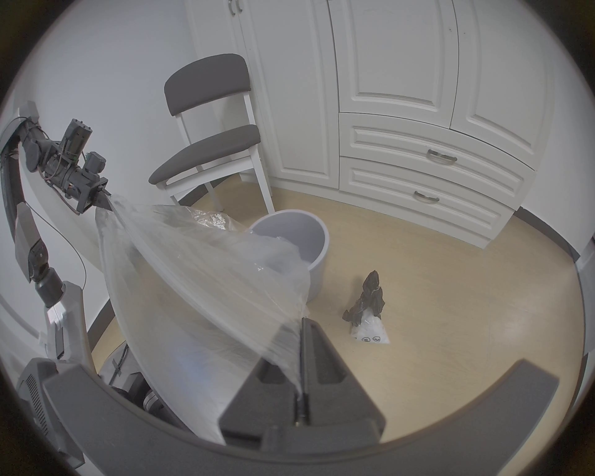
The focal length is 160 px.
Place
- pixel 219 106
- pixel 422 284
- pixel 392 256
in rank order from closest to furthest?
pixel 422 284 → pixel 392 256 → pixel 219 106

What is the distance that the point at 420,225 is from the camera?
0.650 meters

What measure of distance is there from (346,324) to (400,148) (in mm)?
635

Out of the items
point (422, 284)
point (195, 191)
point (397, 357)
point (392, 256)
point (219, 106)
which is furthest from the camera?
point (195, 191)

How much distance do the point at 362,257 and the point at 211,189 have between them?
0.869m

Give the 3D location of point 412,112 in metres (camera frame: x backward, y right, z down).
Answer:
(-0.369, 0.375, -0.413)

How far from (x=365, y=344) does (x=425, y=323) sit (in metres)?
0.213

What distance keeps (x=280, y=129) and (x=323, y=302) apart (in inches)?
30.73

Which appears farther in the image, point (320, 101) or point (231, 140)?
point (320, 101)

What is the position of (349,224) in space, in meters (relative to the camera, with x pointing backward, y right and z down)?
(-0.724, 0.240, -0.064)

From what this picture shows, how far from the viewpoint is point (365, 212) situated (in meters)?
0.765

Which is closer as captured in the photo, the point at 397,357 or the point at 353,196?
the point at 397,357

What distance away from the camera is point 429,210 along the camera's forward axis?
0.571 m

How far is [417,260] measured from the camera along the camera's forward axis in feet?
1.797

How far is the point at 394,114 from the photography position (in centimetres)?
41.0

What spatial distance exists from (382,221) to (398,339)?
1.670 ft

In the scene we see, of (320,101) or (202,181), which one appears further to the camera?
(320,101)

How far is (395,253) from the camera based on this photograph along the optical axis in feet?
1.922

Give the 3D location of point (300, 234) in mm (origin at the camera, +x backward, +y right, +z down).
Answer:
(-510, 10, -12)

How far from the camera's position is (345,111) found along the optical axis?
49.2cm

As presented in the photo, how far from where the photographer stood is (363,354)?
0.382 m

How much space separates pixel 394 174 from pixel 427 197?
163 millimetres

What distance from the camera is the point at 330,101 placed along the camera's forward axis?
1.606 ft
